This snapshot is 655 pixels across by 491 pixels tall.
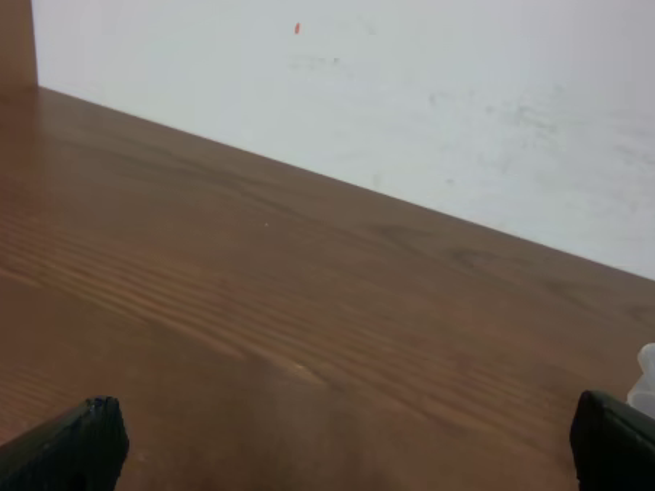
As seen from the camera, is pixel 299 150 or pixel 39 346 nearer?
pixel 39 346

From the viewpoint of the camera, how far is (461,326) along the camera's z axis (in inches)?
16.36

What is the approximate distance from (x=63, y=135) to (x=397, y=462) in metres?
0.515

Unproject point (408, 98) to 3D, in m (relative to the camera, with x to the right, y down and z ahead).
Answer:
(0.096, -0.173, 0.553)

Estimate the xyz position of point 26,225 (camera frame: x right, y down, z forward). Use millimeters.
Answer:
(-251, -16, 397)

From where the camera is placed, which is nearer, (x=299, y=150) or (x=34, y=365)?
(x=34, y=365)

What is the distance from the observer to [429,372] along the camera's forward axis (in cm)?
35.5

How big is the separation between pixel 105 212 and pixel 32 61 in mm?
360

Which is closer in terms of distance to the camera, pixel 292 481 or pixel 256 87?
pixel 292 481

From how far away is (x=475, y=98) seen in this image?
53.4cm

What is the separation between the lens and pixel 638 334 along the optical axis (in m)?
0.468

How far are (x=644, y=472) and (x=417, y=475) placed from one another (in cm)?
22.9

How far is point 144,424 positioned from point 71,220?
0.756 ft

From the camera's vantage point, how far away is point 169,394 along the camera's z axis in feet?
0.947

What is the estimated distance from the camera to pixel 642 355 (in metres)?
0.268

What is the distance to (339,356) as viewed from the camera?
34.9cm

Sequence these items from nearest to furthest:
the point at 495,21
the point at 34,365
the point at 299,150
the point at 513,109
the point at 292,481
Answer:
1. the point at 292,481
2. the point at 34,365
3. the point at 495,21
4. the point at 513,109
5. the point at 299,150

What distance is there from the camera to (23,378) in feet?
0.904

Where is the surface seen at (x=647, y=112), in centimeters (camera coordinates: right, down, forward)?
(34.5, -14.4, 49.9)

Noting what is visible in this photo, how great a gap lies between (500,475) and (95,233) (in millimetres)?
366

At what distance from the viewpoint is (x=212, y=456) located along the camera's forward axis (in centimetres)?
26.1

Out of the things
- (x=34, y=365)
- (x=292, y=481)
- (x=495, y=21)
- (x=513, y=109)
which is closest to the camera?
(x=292, y=481)

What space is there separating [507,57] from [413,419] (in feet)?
1.309
